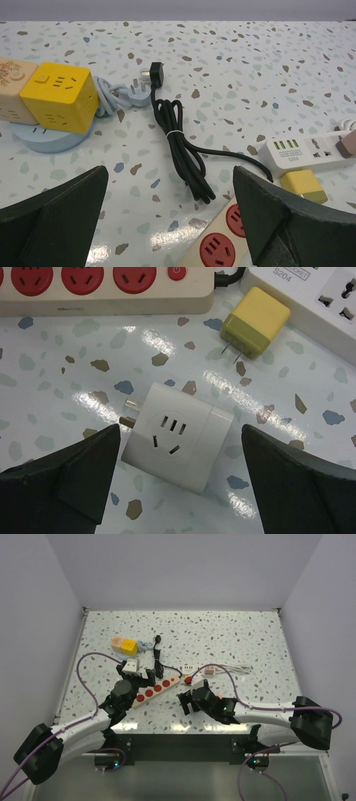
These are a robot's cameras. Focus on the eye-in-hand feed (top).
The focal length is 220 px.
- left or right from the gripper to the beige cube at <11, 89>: left
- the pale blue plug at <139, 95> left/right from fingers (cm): 5.6 to the left
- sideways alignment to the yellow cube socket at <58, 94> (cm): 12.5 to the left
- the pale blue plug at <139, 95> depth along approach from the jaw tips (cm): 18.8
